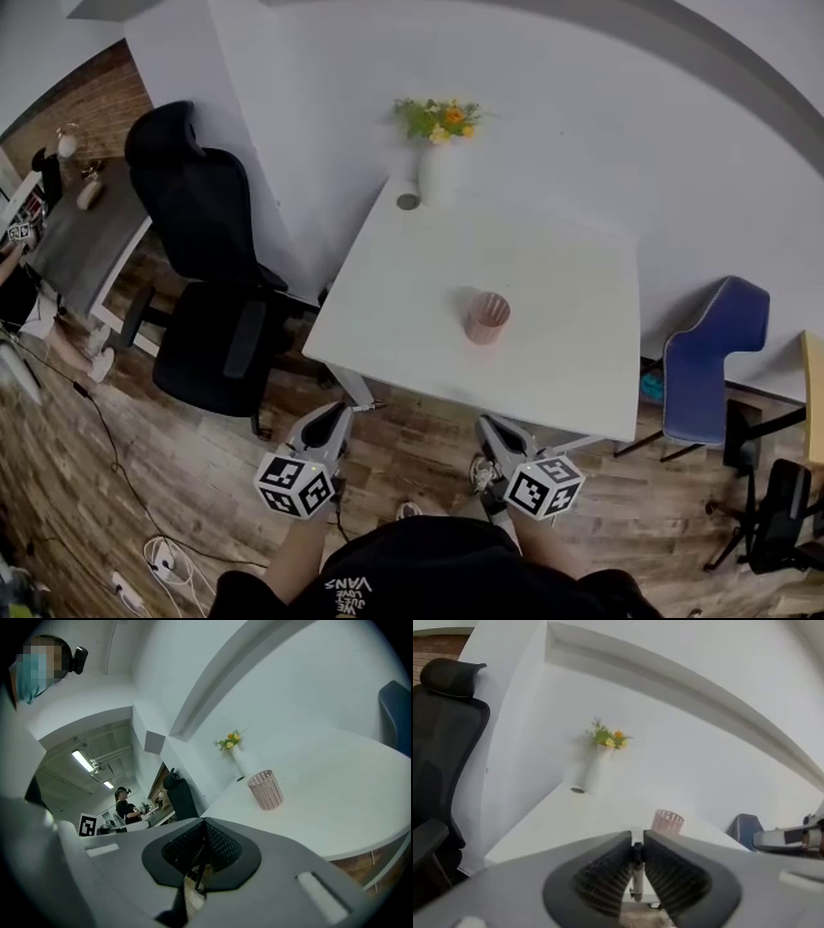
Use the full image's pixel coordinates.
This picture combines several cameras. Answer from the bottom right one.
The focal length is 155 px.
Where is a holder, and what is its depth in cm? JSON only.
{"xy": [668, 822], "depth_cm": 37.7}
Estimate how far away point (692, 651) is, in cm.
67.4
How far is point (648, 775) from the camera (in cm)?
83.5
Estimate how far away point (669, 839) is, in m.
0.095
